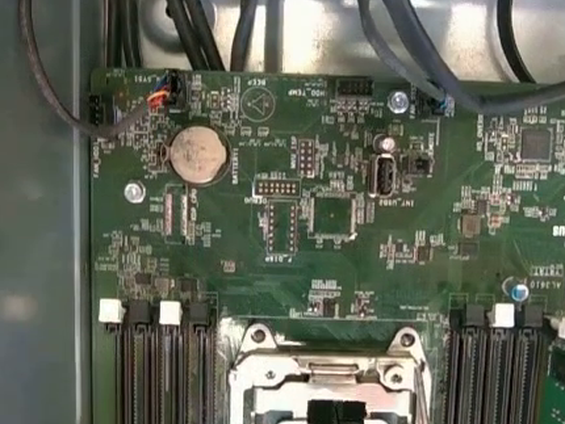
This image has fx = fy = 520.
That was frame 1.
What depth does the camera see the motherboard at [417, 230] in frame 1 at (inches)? ~8 inches
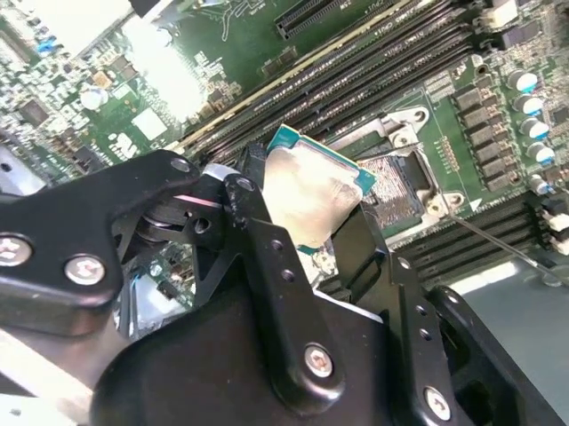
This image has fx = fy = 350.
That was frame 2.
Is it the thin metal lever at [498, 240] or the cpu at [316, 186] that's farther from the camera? The thin metal lever
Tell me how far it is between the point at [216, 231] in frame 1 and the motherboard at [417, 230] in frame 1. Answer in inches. ~3 inches
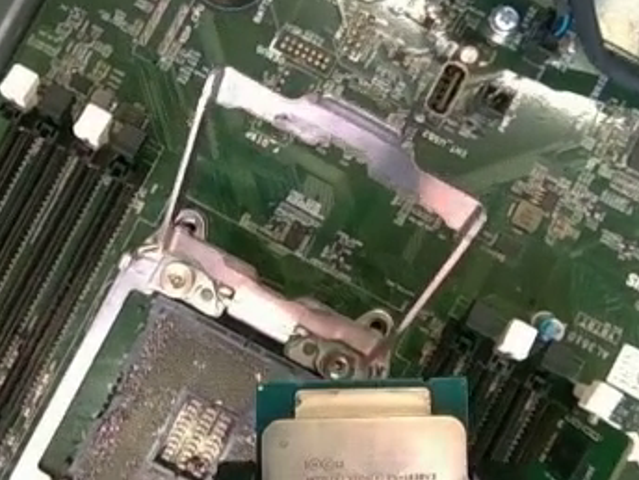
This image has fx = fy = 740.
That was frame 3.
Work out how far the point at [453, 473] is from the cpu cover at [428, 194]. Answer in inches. ~3 inches
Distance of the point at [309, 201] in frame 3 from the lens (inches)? ~8 inches
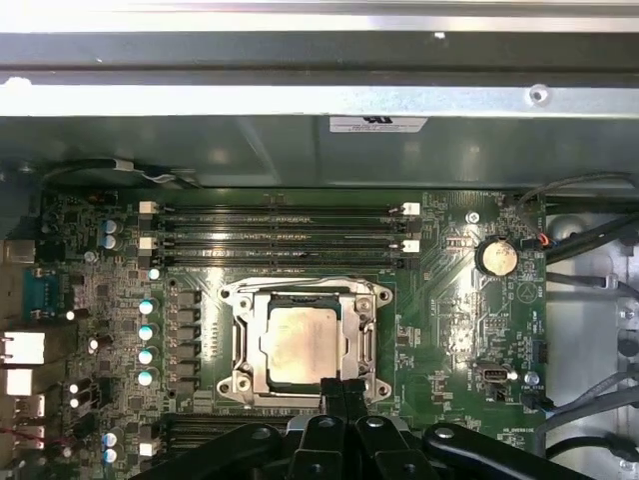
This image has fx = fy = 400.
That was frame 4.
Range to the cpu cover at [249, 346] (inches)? ~9 inches
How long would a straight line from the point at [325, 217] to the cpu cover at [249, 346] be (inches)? ~3 inches
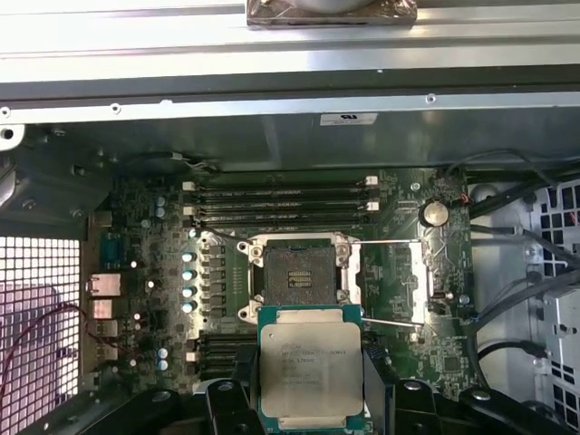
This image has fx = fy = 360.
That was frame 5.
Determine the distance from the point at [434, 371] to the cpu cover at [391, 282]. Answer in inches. ~3 inches
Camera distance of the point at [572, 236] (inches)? ~11 inches
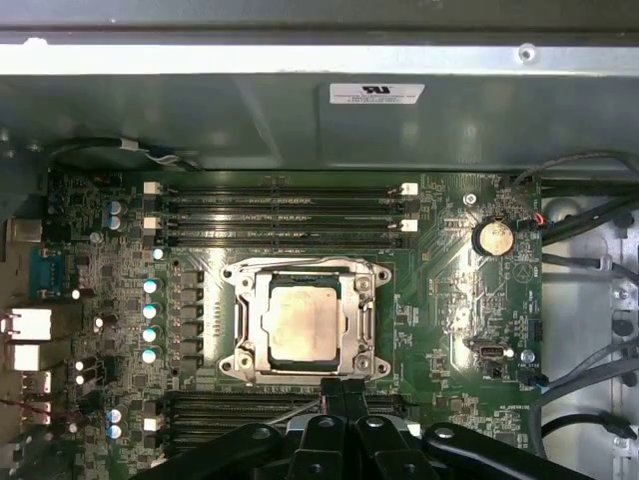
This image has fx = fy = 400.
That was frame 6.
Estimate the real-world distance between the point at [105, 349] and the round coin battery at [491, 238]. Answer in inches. ~10 inches
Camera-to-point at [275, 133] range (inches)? ~7 inches
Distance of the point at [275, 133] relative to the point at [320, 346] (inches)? ~5 inches
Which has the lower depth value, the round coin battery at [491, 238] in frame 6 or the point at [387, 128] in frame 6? The point at [387, 128] in frame 6
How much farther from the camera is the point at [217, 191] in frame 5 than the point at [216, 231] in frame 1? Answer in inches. 4 inches
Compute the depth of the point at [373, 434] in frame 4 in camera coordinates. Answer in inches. ~4 inches
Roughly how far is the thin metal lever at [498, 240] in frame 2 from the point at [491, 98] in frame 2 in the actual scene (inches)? ~3 inches
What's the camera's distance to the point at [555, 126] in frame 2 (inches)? ~7 inches
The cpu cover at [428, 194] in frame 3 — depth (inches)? ~8 inches
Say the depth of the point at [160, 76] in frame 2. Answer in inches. ~6 inches
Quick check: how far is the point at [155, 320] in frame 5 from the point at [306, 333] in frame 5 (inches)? ~7 inches
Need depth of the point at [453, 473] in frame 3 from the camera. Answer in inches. ~6 inches
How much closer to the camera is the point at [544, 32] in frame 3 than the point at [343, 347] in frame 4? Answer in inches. 2 inches
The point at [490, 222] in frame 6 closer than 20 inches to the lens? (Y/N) Y
